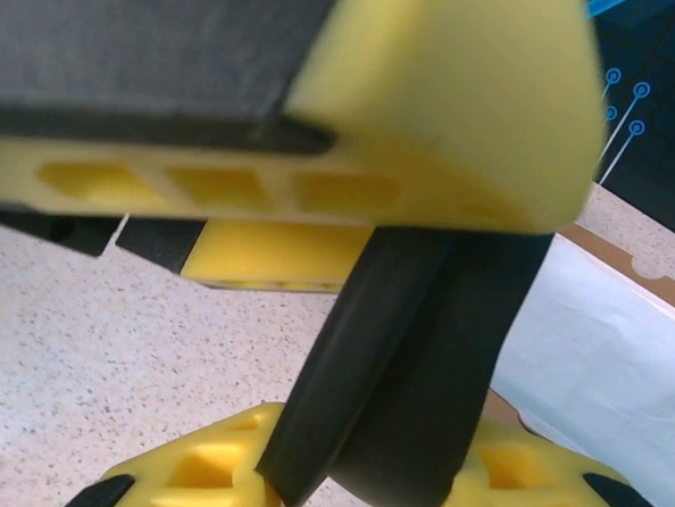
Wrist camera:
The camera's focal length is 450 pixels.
The distance between the camera and point (x=592, y=197) comes out to 56 centimetres.
Looking through the camera, point (x=617, y=230) is about 52 centimetres away.
Seen from the camera, point (x=371, y=483) lies at a depth of 7 centimetres.
Of point (x=463, y=342) and point (x=55, y=301), the lower depth value goes to point (x=463, y=342).
